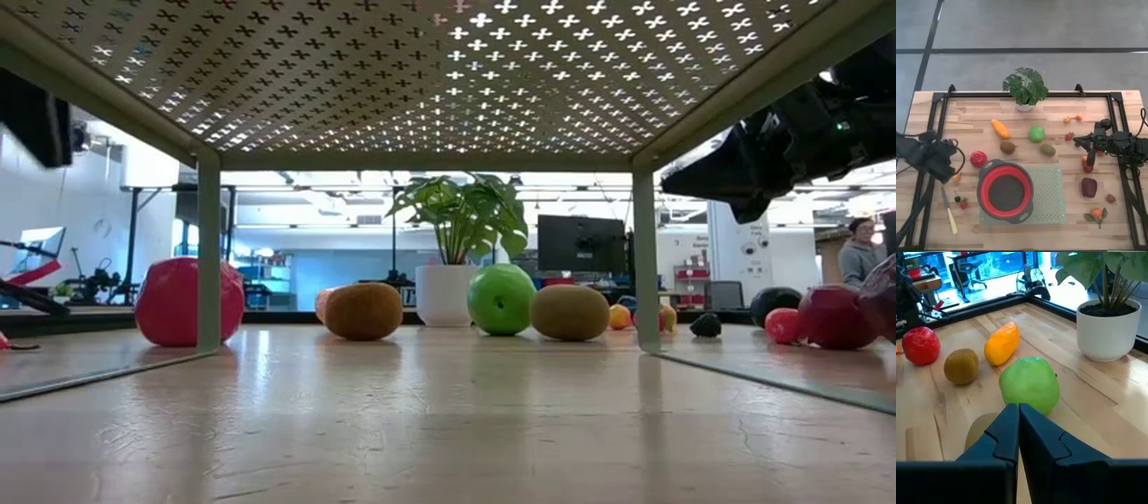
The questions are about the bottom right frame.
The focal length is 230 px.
Measure how far the spot at column 1059, row 314 and the green ball @ column 1030, row 386 are from each other. (in inches)
Answer: About 15.7 in.
Is the green ball @ column 1030, row 386 more remote from the camera than the spot at column 1144, row 366? (Y/N)
Answer: N
What's the depth of the spot at column 916, row 404 in this frame? (in inches)
Answer: About 14.1 in from the camera.
Compared with the spot at column 1059, row 314, is the spot at column 1132, row 469 closer to the camera? (Y/N)
Answer: Y
the spot at column 1028, row 276 further than 300 in from cam
(Y/N)
Answer: N
Let me know the depth of the spot at column 948, row 327. (in inches)
Answer: Maybe 25.6 in.
